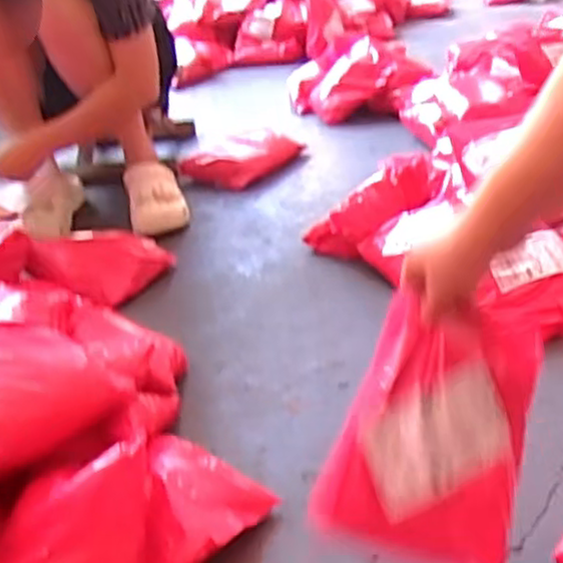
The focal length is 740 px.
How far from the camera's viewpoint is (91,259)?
1.27 m

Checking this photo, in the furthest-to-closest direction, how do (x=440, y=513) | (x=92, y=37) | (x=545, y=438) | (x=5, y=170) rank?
(x=5, y=170), (x=92, y=37), (x=545, y=438), (x=440, y=513)

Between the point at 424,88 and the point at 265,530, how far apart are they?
123.8 cm

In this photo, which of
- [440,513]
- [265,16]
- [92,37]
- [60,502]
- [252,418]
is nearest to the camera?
[440,513]

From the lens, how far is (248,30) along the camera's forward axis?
2382 millimetres

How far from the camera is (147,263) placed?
4.070ft

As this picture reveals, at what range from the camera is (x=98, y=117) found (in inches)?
55.40

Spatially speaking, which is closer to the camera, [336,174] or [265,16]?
[336,174]

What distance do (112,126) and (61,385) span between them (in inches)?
31.08

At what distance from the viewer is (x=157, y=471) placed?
78.8cm

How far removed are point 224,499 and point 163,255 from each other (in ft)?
1.90

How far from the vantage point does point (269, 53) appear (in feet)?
7.87

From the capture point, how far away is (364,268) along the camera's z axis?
3.957 ft

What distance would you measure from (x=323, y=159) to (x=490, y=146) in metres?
0.56

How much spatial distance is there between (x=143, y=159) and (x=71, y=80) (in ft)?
0.78

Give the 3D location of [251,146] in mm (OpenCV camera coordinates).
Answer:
(-60, -290, 1614)

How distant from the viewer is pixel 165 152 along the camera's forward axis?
5.826ft

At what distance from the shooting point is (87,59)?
129.5cm

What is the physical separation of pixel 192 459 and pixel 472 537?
0.34 metres

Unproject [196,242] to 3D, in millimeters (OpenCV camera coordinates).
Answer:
(-150, -69, 1361)

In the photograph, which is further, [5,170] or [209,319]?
[5,170]

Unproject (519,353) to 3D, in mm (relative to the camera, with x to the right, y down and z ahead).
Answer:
(202, 61, 606)

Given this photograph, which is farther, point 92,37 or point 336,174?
point 336,174
